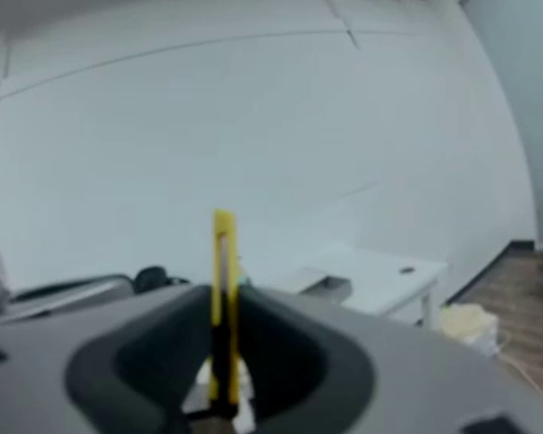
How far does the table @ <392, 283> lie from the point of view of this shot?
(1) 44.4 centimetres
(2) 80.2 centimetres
2
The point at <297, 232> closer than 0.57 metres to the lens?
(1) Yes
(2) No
2
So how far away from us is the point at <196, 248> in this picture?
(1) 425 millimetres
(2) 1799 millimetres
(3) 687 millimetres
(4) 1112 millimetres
4
